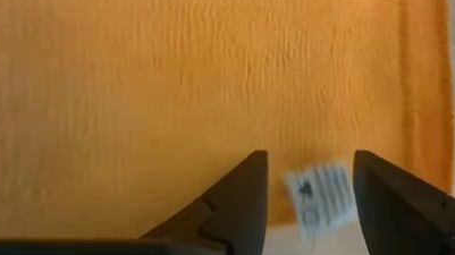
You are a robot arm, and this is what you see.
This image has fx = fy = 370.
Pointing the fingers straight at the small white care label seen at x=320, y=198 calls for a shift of 0.1 inches to the right and 0.5 inches down.
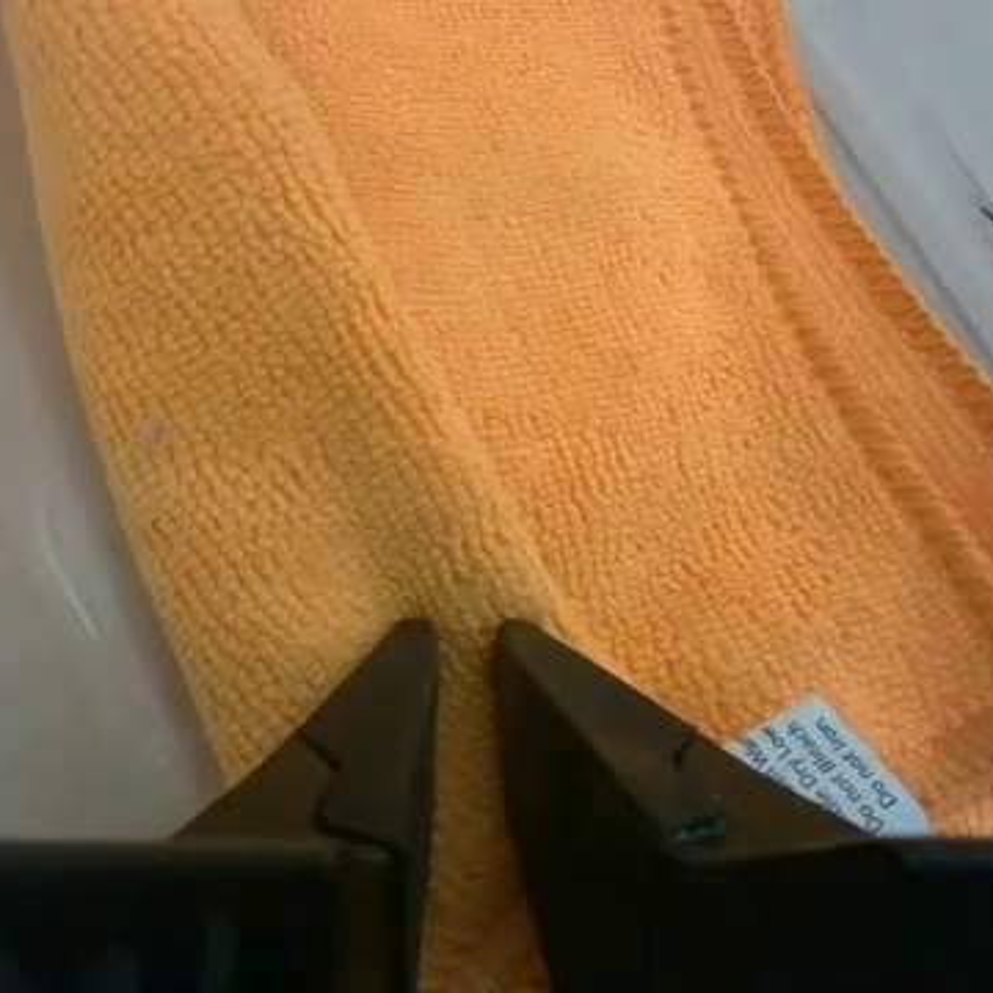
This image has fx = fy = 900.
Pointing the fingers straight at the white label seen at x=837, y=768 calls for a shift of 2.0 inches to the right and 0.7 inches down.
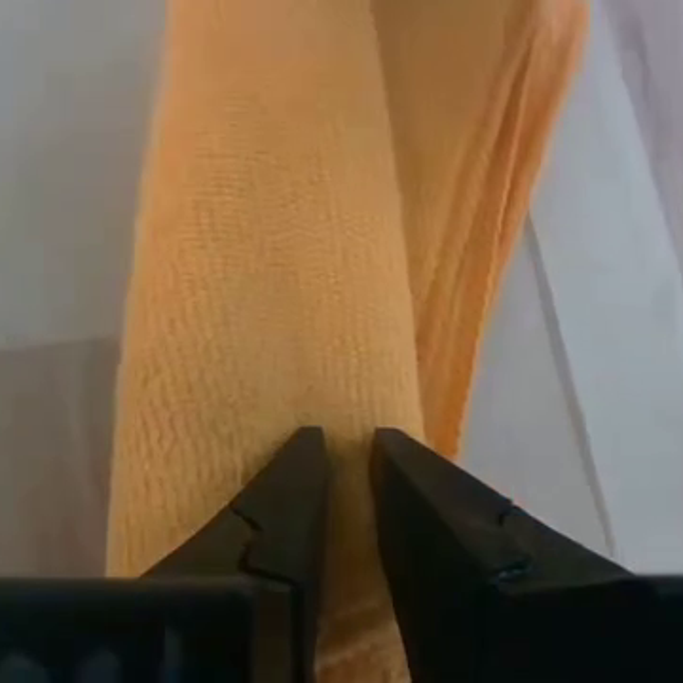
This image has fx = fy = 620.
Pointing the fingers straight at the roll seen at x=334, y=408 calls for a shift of 0.1 inches to the left and 0.4 inches up.
